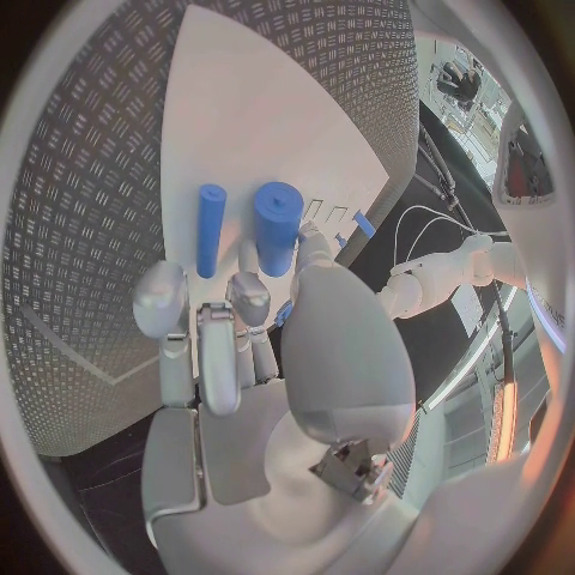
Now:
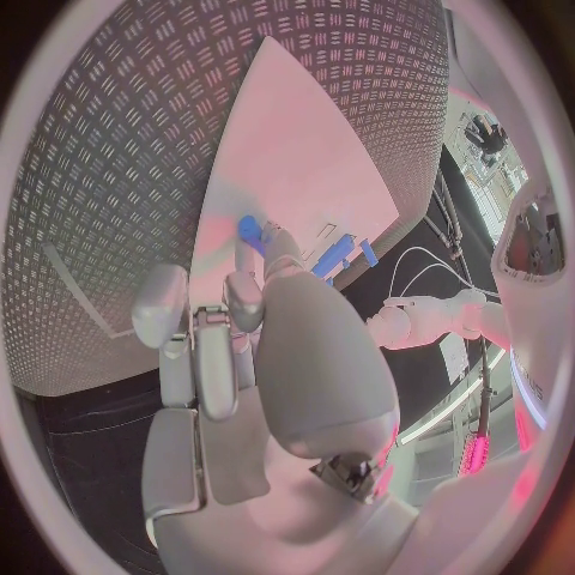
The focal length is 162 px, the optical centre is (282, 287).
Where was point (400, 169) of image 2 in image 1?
[382, 124]
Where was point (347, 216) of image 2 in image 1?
[334, 187]
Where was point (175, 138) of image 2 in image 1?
[112, 152]
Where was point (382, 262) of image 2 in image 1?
[381, 231]
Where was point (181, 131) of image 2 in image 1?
[117, 142]
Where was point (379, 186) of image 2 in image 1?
[362, 146]
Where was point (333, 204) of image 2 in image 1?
[315, 176]
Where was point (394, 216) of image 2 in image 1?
[384, 179]
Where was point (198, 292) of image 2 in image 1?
hidden
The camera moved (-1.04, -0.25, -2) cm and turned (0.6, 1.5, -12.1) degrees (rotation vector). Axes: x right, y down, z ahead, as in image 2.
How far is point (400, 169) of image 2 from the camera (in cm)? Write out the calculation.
Same point in image 1: (382, 124)
Lens distortion: too large to triangulate
Estimated depth ≈ 16.0 cm
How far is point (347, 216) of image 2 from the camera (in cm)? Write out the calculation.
Same point in image 1: (334, 187)
Lens distortion: too large to triangulate
Estimated depth ≈ 18.6 cm
